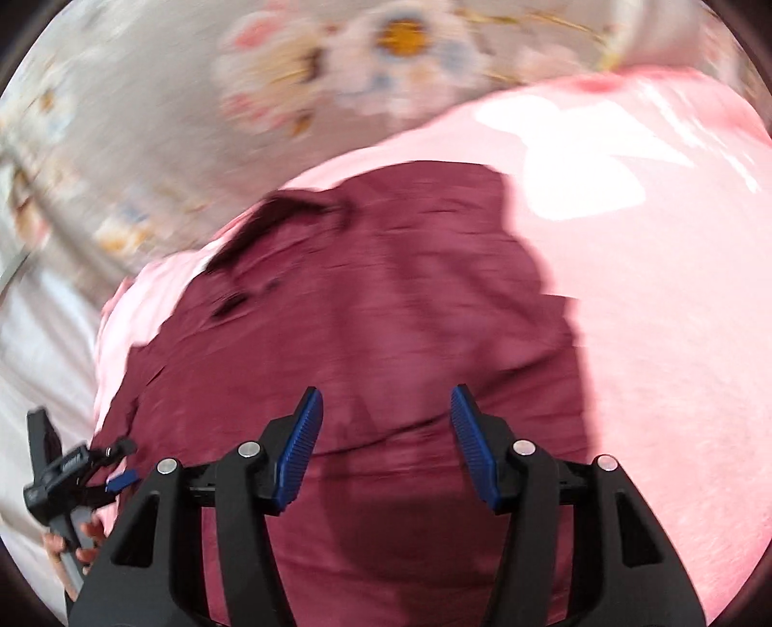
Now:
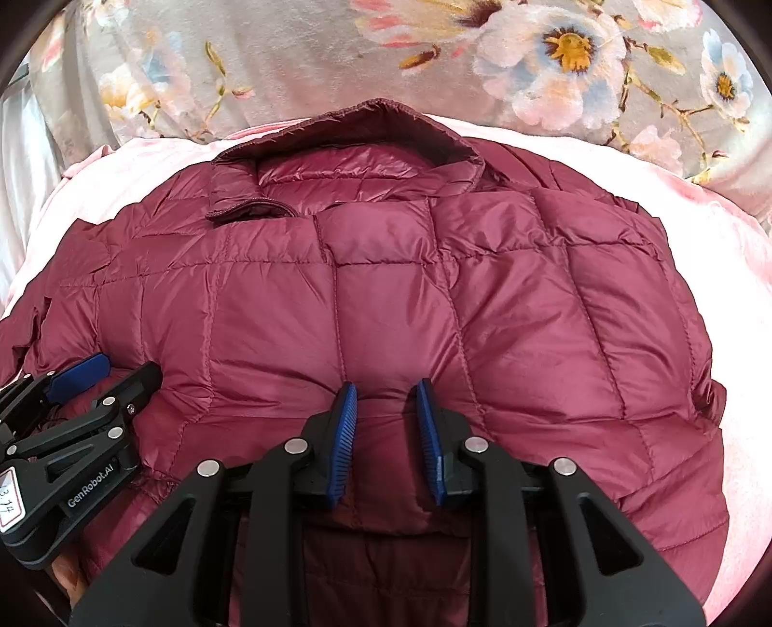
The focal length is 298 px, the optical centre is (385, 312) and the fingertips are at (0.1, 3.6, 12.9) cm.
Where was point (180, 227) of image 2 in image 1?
[201, 326]
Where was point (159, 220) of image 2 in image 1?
[187, 326]
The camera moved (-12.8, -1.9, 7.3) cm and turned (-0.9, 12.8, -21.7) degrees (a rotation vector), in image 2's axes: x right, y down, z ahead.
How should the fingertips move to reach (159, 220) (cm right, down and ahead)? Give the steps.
Same point in image 1: (187, 326)
Lens distortion: noticeable, but triangulation still works here
Without the rotation = (187, 326) rotated by (0.9, -12.8, 21.7) degrees = (86, 220)
Disparity in x = 86 - 159 = -73 px
Pixels from centre = 86 - 385 = -299 px
Depth = (focal length * move right - pixels from centre * move ahead) / disparity = (298 * (-12.8) - (-299) * 7.3) / (-73) = (-3814.4 - (-2182.7)) / (-73) = -1631.7 / (-73) = 22.4 cm
Right of the camera ~ -22.7 cm
Down from the camera ~ -9.2 cm
From the fingertips = (right, down, depth) - fingertips = (-22.7, -9.2, 22.4) - (0.1, 3.6, 12.9) = (-22.8, -12.8, 9.5) cm
Between the fingers? no
